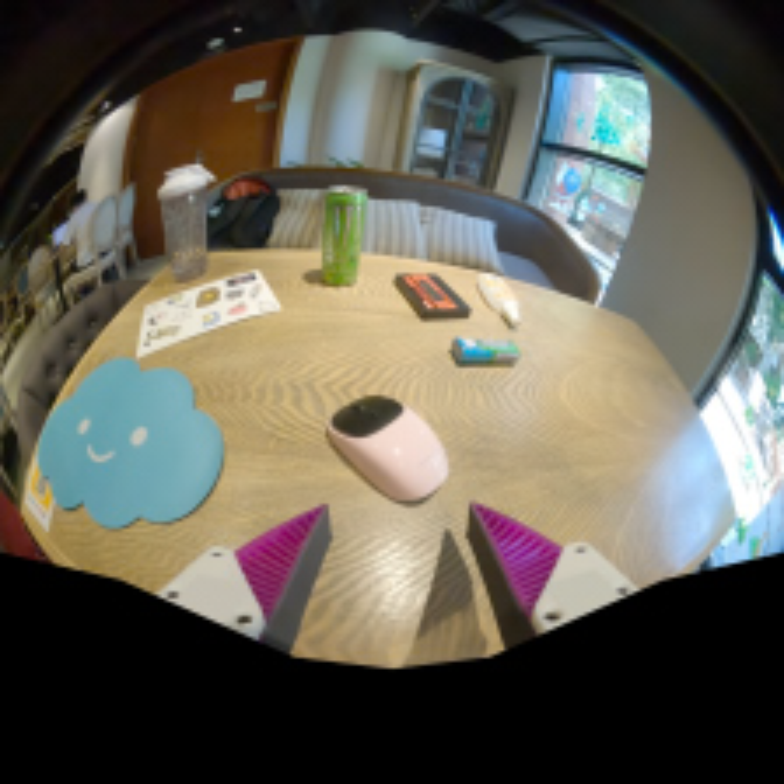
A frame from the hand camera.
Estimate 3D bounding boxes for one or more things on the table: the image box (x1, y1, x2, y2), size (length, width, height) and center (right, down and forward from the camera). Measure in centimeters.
- pink computer mouse: [329, 396, 448, 500], [9.5, 5.9, 2.9], [-0.2, 4.6, 23.9] cm

